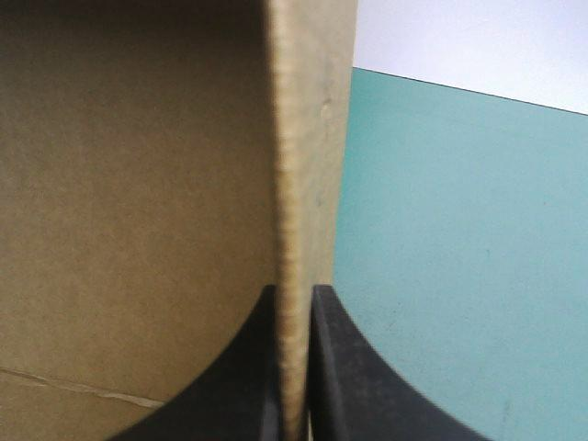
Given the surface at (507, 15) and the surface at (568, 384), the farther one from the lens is the surface at (507, 15).
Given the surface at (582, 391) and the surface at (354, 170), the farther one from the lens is the surface at (354, 170).
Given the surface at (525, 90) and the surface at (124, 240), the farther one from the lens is the surface at (525, 90).
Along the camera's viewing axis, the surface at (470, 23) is 23.2 inches out.
